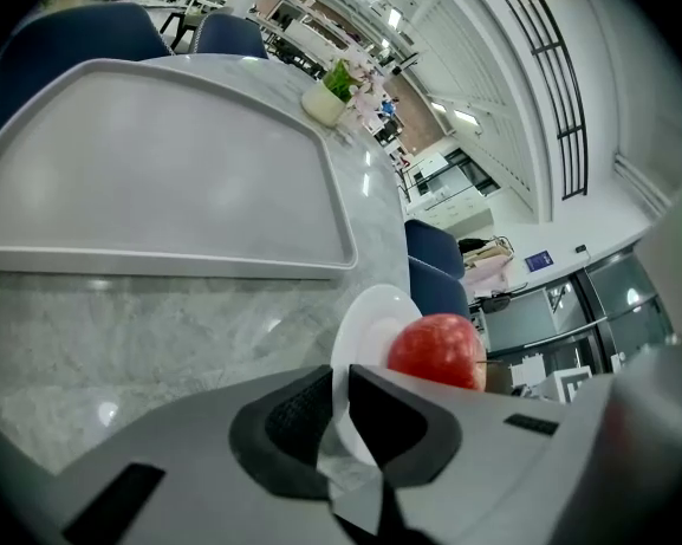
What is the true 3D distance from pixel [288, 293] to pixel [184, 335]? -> 0.3 ft
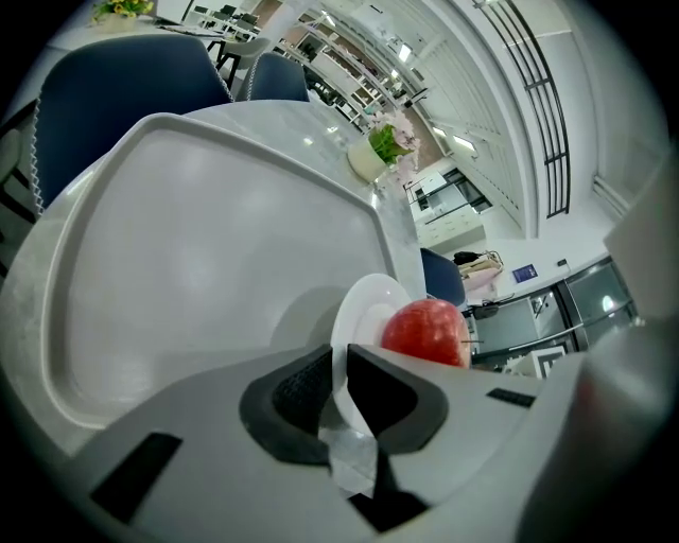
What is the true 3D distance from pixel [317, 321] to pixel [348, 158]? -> 1.5 ft
